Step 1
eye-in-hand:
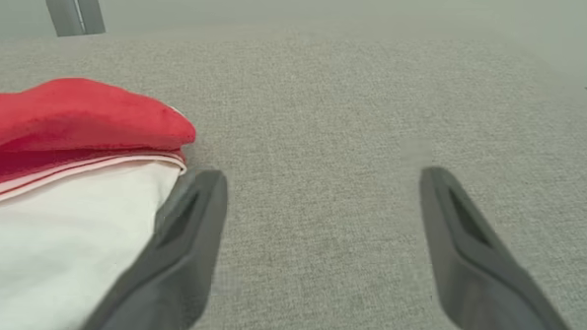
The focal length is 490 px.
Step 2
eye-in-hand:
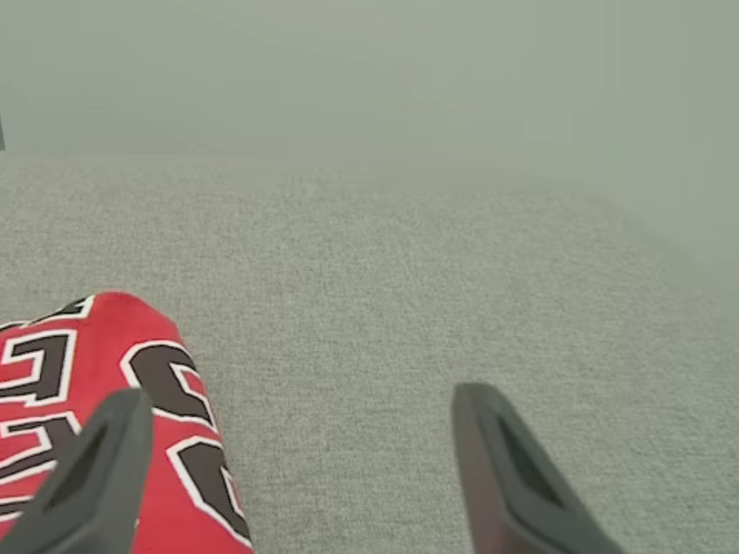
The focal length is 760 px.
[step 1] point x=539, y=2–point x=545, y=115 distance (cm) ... 60.9
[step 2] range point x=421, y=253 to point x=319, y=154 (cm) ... 41.9
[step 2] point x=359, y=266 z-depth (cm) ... 36.4
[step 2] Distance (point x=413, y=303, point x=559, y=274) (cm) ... 9.1
